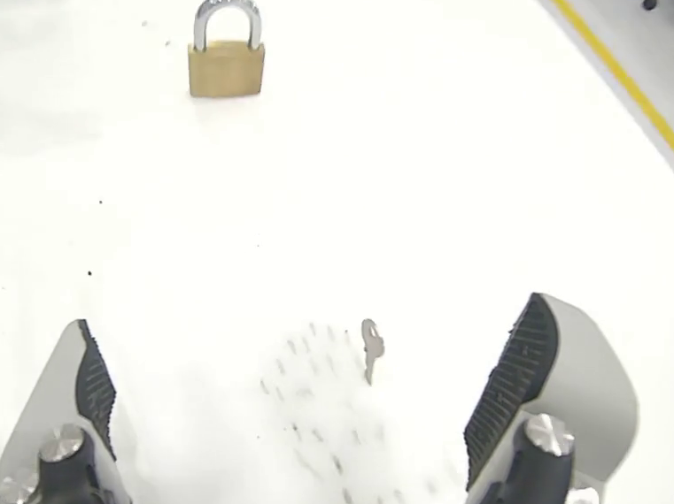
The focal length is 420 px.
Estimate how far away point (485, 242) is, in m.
0.258
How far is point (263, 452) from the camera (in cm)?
19.0
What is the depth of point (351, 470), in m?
0.194
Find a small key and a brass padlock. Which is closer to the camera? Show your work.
Small key: at (368, 347), depth ≈ 21.9 cm
Brass padlock: at (228, 57), depth ≈ 24.1 cm
Compare the depths: 21.9 < 24.1
Answer: small key
